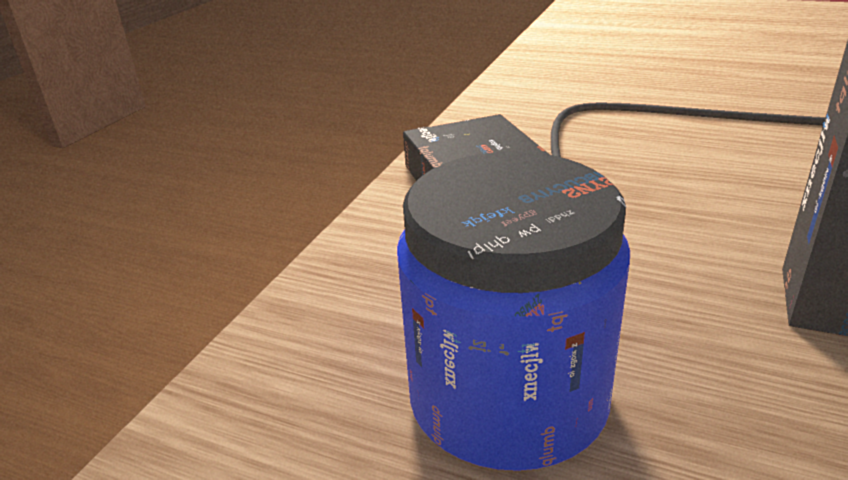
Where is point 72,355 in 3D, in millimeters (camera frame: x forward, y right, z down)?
(1579, -833, 274)

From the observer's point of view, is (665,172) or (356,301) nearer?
(356,301)

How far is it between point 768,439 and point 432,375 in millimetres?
136

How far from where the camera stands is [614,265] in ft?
0.73

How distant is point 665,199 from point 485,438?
0.802 ft

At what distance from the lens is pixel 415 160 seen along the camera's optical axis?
0.45 meters

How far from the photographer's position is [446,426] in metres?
0.25

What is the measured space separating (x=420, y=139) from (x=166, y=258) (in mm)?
1647

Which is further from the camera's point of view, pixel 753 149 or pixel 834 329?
pixel 753 149

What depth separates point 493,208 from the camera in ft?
0.74

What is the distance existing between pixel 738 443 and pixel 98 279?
6.196 ft

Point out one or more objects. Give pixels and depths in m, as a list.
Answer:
- jar (512, 305): 0.209 m

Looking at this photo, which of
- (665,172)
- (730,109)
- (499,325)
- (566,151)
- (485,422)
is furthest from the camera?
(730,109)

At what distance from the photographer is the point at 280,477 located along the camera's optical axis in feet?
0.84

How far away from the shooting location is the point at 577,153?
1.594ft

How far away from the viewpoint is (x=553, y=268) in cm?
20.4

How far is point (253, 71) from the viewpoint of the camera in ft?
11.04

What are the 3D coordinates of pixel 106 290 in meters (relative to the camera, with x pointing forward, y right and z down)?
(1.799, -0.857, 0.136)
